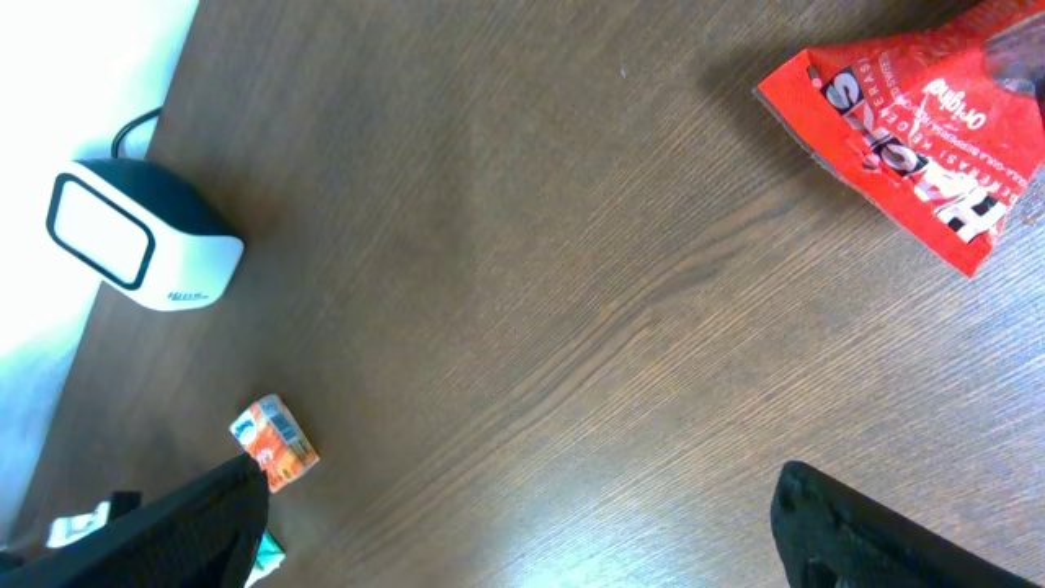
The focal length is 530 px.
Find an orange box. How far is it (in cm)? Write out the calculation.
Position in the image: (266, 432)
Edge pixels: (250, 407), (297, 478)
Size in the image = √((297 − 250)² + (478 − 407)²) = 85 px
Actual size ≈ 7.4 cm
Distance from the camera = focal length × actual size ÷ size in the image = 530 × 7.4 ÷ 85 = 46.1 cm
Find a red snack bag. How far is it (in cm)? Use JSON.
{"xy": [908, 106], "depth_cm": 20.8}
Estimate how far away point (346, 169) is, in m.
0.391
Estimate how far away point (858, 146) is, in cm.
21.8
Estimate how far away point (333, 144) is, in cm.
39.1
